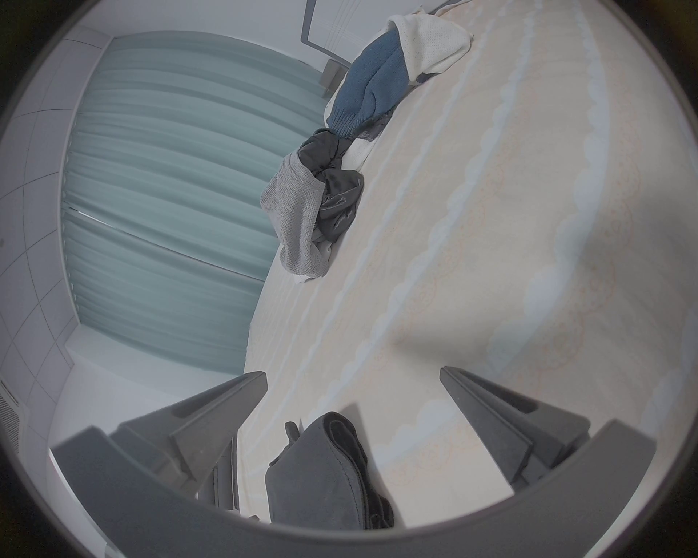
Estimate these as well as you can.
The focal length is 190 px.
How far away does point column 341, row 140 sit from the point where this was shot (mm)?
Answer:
297 mm
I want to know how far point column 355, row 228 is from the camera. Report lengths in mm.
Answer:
242 mm
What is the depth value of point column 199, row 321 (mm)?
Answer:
1596 mm
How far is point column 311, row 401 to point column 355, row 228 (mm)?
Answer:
225 mm
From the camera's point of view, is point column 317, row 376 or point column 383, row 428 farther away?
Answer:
point column 317, row 376
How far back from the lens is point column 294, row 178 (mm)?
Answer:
241 mm
